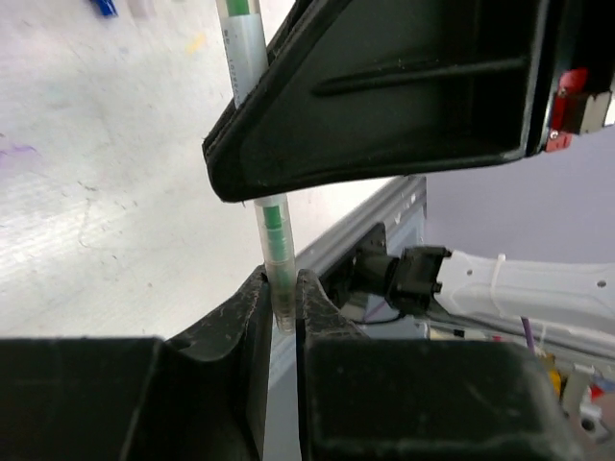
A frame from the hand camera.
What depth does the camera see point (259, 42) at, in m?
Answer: 0.091m
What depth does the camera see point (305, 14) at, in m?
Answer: 0.088m
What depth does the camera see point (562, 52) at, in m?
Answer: 0.083m
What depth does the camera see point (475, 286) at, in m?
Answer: 0.421m
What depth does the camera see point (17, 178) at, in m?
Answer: 0.217m
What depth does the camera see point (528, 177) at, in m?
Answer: 0.640m
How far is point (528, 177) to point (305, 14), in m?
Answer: 0.676m
